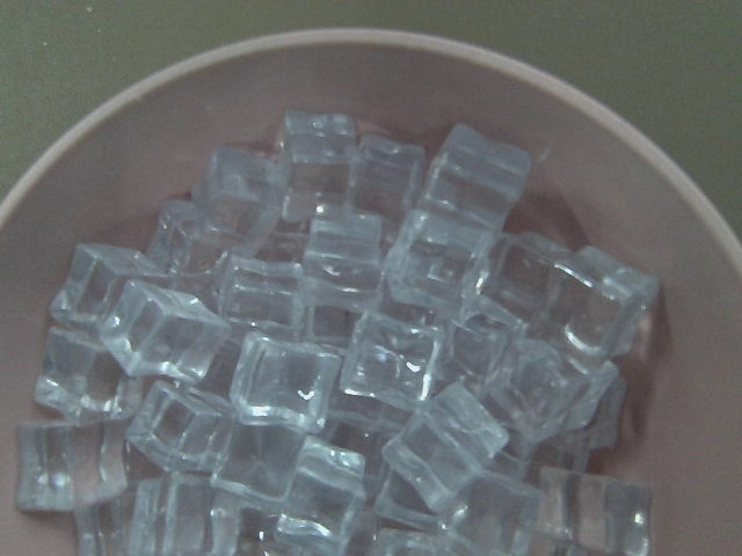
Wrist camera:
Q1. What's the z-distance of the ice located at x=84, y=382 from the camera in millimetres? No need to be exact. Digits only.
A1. 149

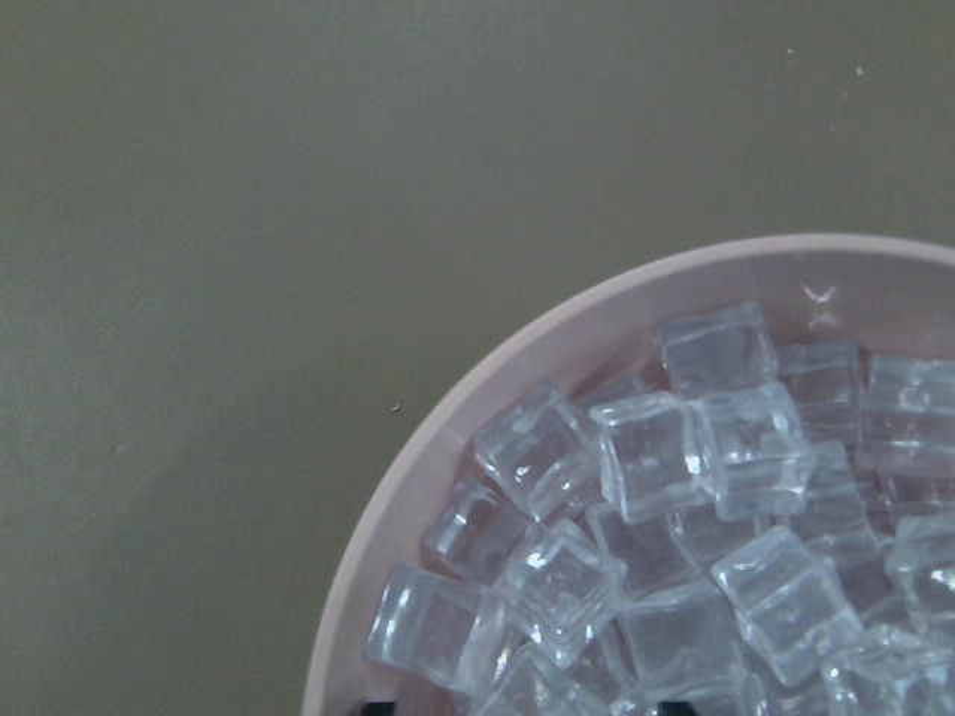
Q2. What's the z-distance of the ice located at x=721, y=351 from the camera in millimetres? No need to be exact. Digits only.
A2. 164

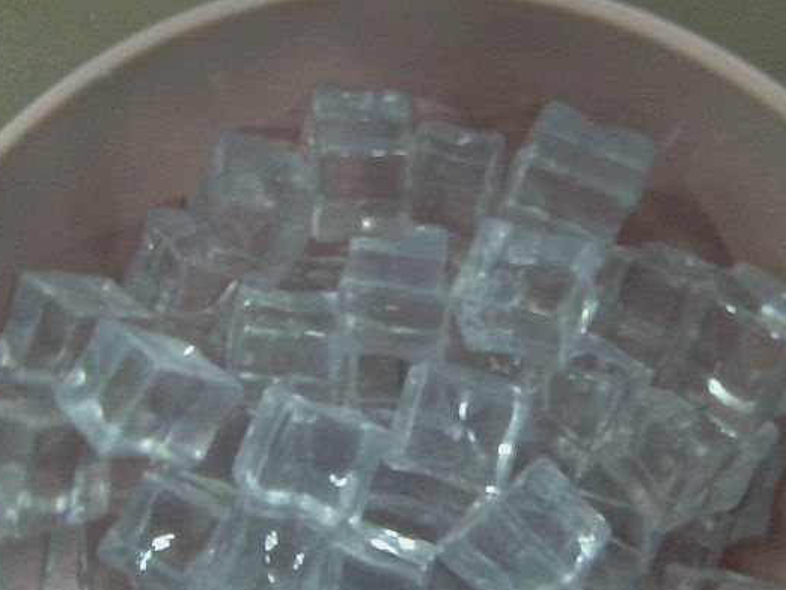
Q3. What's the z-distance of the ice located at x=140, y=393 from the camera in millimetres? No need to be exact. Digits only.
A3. 145

